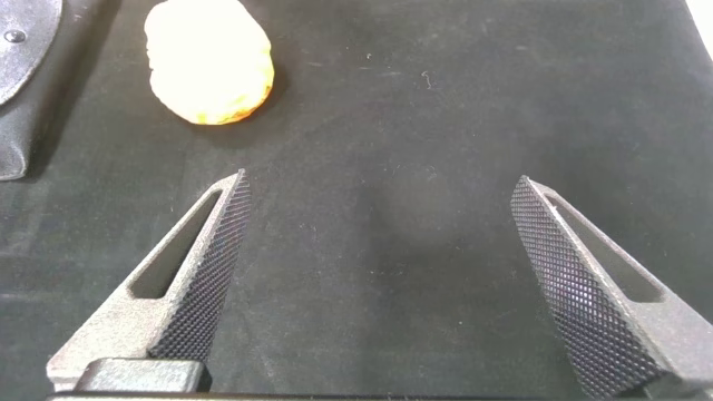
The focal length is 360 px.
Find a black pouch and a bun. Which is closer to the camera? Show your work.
Black pouch: at (27, 77), depth: about 22.2 cm
Bun: at (212, 61), depth: about 20.0 cm
Compare the depths: 20.0 < 22.2
Answer: bun
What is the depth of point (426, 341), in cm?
17.9
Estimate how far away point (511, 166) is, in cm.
21.2
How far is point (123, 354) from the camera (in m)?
0.070
